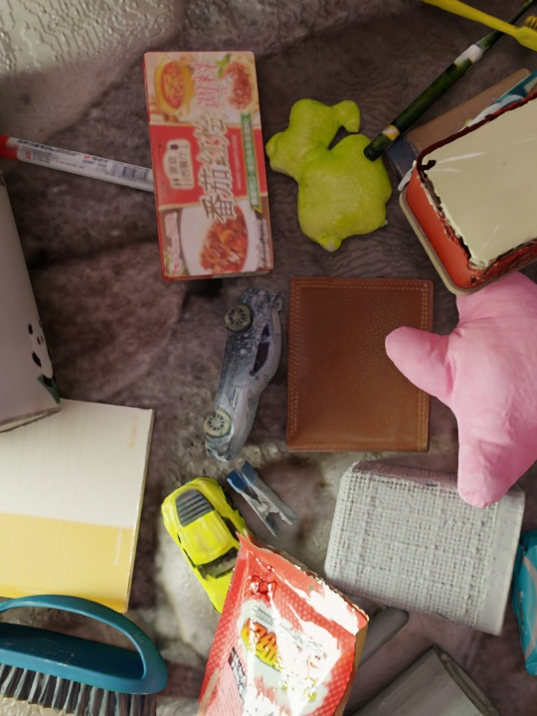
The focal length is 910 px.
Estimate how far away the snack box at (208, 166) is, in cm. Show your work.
Opposite edges: (197, 51), (217, 278)
True size ≈ 15.6 cm
Size in the image = √((217 - 197)² + (278 - 51)²) = 228 px
Depth = focal length × true size / size in the image = 910 × 15.6 / 228 = 62.3 cm
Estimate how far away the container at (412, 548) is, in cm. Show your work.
Opposite edges: (332, 525), (514, 563)
True size ≈ 12.2 cm
Size in the image = √((514 - 332)² + (563 - 525)²) = 186 px
Depth = focal length × true size / size in the image = 910 × 12.2 / 186 = 59.7 cm
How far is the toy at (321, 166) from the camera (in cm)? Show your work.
Opposite edges: (299, 100), (363, 235)
True size ≈ 10.3 cm
Size in the image = √((363 - 299)² + (235 - 100)²) = 149 px
Depth = focal length × true size / size in the image = 910 × 10.3 / 149 = 62.9 cm
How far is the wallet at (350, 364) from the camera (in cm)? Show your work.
Opposite edges: (359, 278), (359, 452)
True size ≈ 11.9 cm
Size in the image = 452 - 278 = 174 px
Depth = focal length × true size / size in the image = 910 × 11.9 / 174 = 62.2 cm
